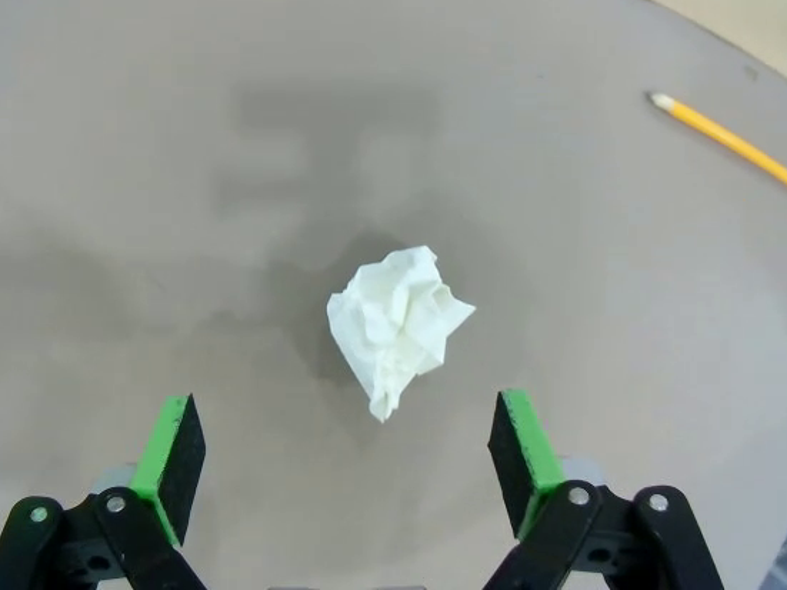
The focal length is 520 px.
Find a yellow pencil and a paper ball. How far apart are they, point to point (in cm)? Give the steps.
Yellow pencil: at (736, 145), depth ≈ 21.0 cm
Paper ball: at (402, 319), depth ≈ 18.7 cm
Offset in the image plane ≈ 19.6 cm
Depth offset = 21.0 - 18.7 = 2.3 cm
Distance = √(offset in the image plane² + depth offset²) = √(19.6² + 2.3²) = 19.7 cm
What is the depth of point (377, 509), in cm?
21.9
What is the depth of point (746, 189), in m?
0.219
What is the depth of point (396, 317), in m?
0.187
